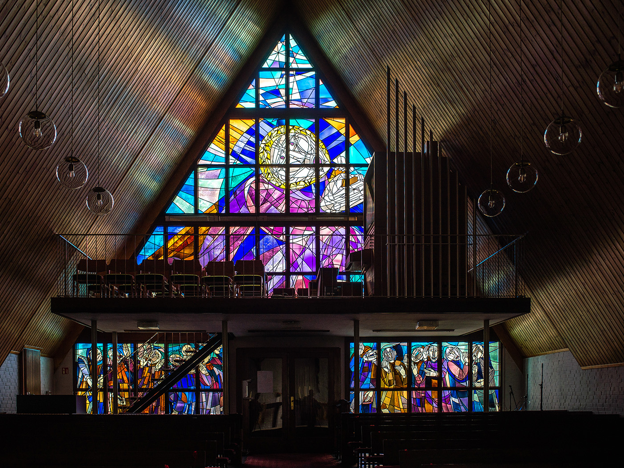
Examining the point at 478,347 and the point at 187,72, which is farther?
the point at 478,347

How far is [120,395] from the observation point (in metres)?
16.0

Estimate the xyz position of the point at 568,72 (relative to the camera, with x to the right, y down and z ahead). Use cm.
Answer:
(326, -205, 850)

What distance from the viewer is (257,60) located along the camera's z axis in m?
17.9

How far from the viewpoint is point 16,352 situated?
13.6 meters

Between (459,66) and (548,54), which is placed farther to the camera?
(459,66)

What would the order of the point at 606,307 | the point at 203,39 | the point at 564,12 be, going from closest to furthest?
the point at 564,12, the point at 606,307, the point at 203,39

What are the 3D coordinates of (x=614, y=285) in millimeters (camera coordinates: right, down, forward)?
(4698, 798, 10407)

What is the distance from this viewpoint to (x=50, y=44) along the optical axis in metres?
8.98

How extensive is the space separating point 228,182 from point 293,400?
612cm

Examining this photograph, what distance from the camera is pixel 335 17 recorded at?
49.6 feet

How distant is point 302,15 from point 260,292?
27.6 ft

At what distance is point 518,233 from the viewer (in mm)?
12446

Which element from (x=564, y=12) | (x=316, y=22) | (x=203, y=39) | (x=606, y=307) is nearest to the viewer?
(x=564, y=12)

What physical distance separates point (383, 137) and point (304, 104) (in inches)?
95.2

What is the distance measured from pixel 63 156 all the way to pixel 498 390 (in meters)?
11.5

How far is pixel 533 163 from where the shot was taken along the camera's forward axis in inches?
411

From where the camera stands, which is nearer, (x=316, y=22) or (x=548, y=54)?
(x=548, y=54)

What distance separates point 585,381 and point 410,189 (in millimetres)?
5159

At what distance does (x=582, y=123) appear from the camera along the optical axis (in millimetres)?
8809

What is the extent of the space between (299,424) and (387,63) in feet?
25.9

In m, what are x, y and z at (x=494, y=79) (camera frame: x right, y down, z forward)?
(2.81, -2.39, 10.30)

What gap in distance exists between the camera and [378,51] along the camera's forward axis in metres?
13.9
